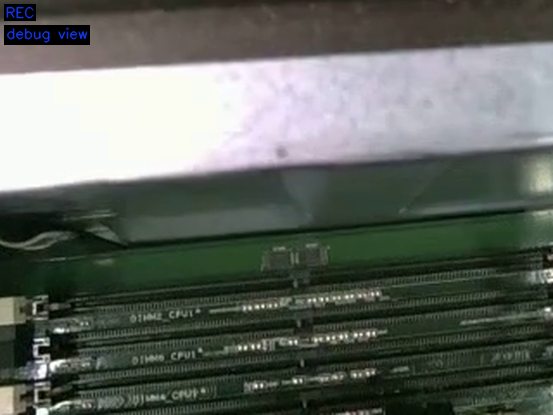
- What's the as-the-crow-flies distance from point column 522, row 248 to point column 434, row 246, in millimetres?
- 25 millimeters
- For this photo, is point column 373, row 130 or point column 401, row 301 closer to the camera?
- point column 373, row 130
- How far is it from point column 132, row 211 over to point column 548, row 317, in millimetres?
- 111 millimeters
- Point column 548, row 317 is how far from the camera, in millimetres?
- 179 millimeters
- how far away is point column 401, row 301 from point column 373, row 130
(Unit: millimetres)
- 149 millimeters
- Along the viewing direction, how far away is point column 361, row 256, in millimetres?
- 185 millimeters
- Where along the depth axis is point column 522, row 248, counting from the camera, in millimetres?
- 183 millimeters
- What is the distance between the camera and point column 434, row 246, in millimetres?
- 184 millimeters
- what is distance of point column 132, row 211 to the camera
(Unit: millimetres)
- 166 millimeters
